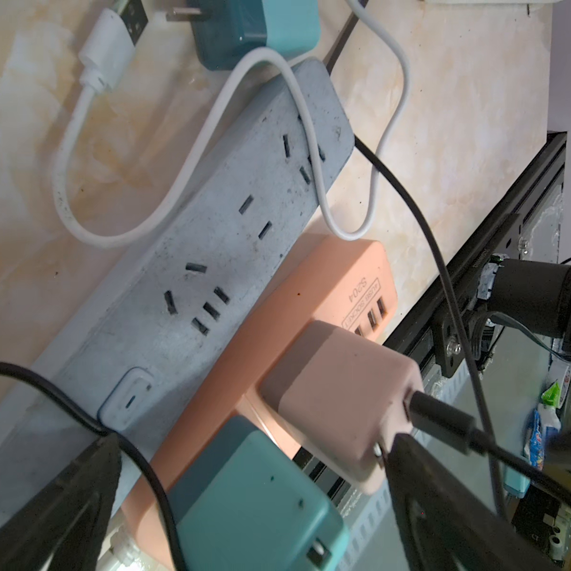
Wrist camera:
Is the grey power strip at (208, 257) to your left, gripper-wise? Yes
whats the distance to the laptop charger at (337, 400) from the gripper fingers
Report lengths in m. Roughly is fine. Around 0.03 m
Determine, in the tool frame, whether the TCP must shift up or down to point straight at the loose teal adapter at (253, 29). Up
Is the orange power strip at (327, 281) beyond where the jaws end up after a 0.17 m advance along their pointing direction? No
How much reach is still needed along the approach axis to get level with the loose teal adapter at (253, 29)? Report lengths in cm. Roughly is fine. Around 7 cm
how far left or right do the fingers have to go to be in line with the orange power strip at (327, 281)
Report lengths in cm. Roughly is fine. Right 4 cm
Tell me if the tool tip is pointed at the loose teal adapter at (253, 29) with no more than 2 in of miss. No
